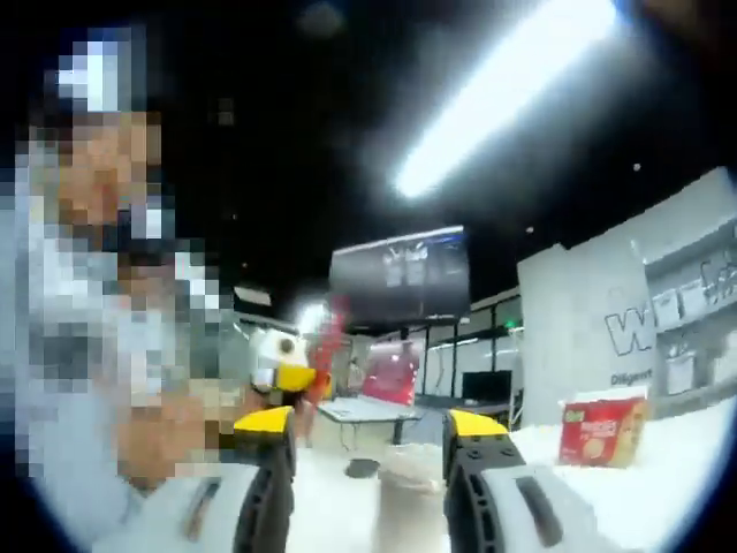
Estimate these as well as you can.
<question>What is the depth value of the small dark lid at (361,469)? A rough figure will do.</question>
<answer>Roughly 0.4 meters.</answer>
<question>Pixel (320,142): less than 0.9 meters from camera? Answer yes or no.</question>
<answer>No.</answer>
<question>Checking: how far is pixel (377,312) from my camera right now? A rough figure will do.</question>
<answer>Roughly 0.9 meters.</answer>
